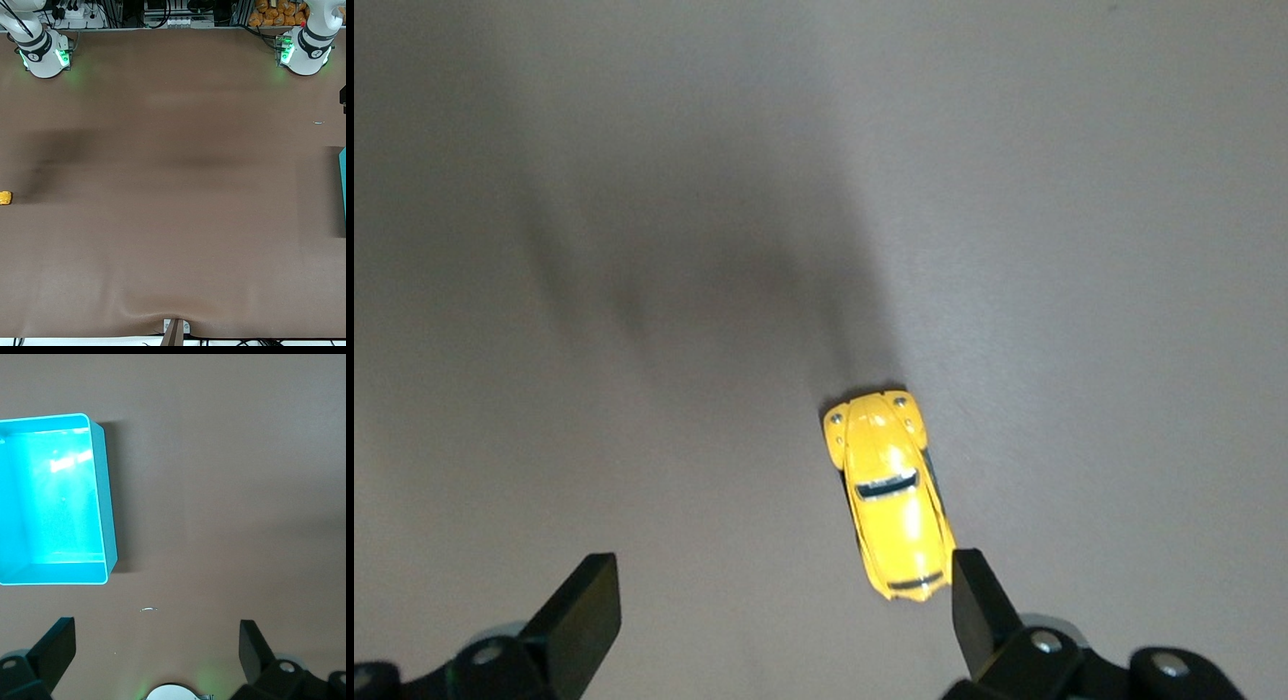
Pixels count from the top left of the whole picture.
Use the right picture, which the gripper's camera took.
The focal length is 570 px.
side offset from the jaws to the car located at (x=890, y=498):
right 4 centimeters
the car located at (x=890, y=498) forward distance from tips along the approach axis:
8 centimeters
